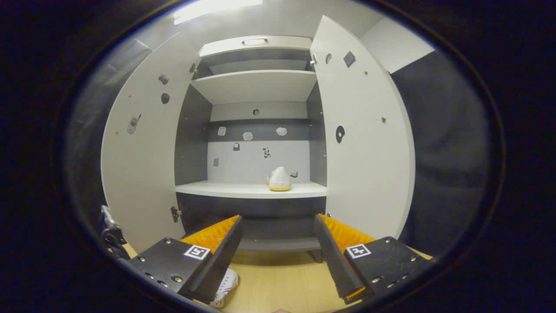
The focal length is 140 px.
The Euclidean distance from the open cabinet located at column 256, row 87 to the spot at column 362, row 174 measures 54.1 cm.
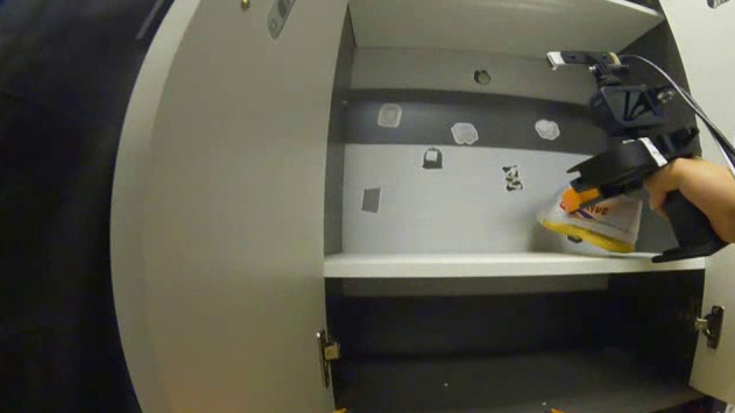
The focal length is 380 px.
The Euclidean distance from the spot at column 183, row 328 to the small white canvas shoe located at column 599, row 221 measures 41.4 cm.
